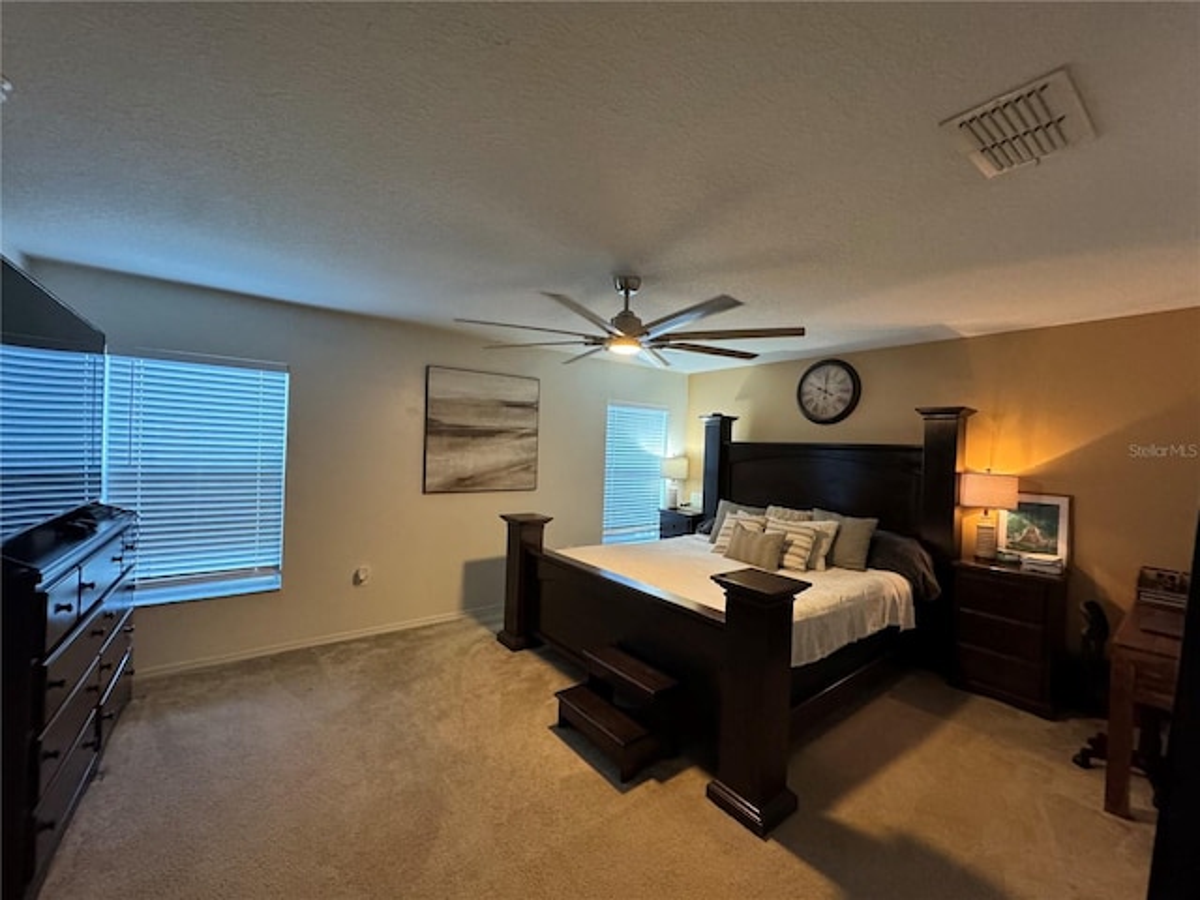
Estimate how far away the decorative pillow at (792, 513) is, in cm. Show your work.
Opposite edges: (765, 511), (812, 518)
True size ~ 36.8 cm
Size in pixels = sqrt((812 - 765)**2 + (518 - 511)**2) = 48 px
Focal length ~ 520 px
Distance from the camera = focal length * true size / size in pixels = 520 * 36.8 / 48 = 398.7 cm
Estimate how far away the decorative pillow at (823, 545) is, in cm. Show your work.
Opposite edges: (820, 520), (822, 570)
True size ~ 34.8 cm
Size in pixels = sqrt((822 - 820)**2 + (570 - 520)**2) = 50 px
Distance from the camera = focal length * true size / size in pixels = 520 * 34.8 / 50 = 361.9 cm
